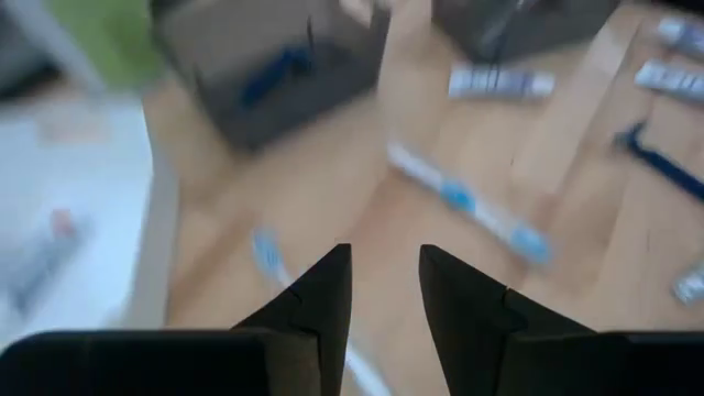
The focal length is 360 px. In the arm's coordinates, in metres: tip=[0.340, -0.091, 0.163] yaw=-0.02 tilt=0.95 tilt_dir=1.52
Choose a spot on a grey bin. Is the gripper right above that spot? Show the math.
Grey bin: pixel (221, 37)
Where the gripper would land: (362, 361)
Gap right in the picture ≈ -0.145 m
Gap up in the picture ≈ 0.303 m
Picture right, in the arm's axes = (cos(yaw), sin(yaw)) = (cos(-0.02), sin(-0.02)) = (1.000, -0.020)
Picture up, in the arm's axes = (-sin(yaw), cos(yaw)) = (0.020, 1.000)
Move = gap right · picture right + gap up · picture up = -0.145 · (1.000, -0.020) + 0.303 · (0.020, 1.000) = (-0.139, 0.306) m
Goal = tip + move = (0.340, -0.091) + (-0.139, 0.306) = (0.201, 0.215) m
Distance to move = √((-0.139)² + 0.306²) = 0.336 m
Lined up (within 0.02 m)? 0.336 ≥ 0.02, so no
